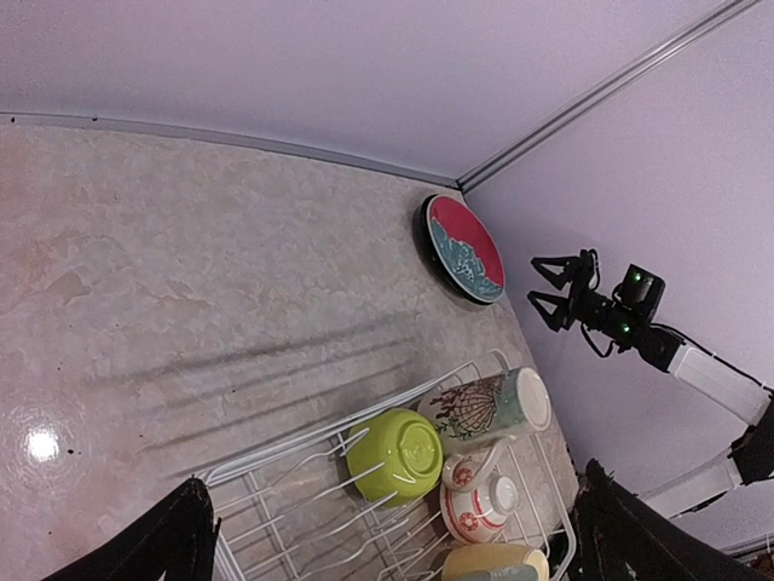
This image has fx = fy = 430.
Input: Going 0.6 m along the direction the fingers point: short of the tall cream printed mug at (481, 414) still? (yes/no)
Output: no
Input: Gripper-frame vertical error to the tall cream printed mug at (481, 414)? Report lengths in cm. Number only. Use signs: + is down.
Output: 22.5
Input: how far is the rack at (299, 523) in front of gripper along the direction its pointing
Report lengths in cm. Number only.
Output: 16.7
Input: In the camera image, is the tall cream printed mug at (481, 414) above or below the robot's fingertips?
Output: above
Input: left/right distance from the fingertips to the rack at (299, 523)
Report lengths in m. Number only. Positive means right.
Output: -0.085
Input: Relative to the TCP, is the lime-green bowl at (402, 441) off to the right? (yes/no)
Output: yes
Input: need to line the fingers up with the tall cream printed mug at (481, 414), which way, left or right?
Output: right
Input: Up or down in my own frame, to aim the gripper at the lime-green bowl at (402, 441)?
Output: down
